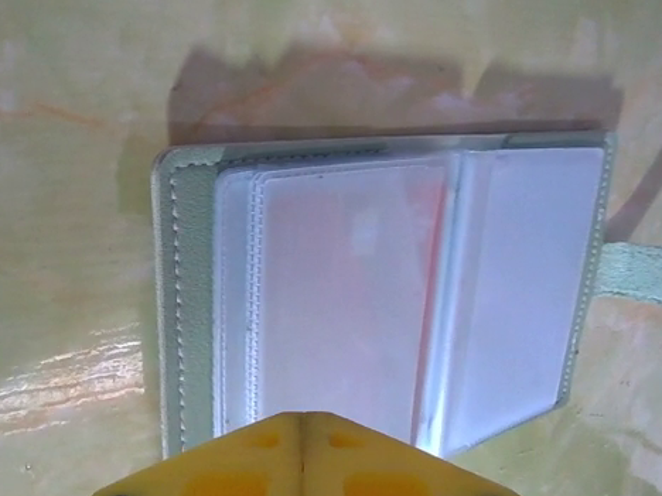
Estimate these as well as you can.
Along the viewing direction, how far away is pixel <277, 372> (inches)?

~5.0 inches

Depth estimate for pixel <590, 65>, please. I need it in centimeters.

~18.0 centimeters

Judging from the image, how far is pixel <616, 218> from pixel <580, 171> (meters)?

~0.050 meters

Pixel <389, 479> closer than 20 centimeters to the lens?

Yes

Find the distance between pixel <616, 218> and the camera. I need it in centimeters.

~21.5 centimeters

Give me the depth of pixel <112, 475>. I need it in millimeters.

~119 millimeters

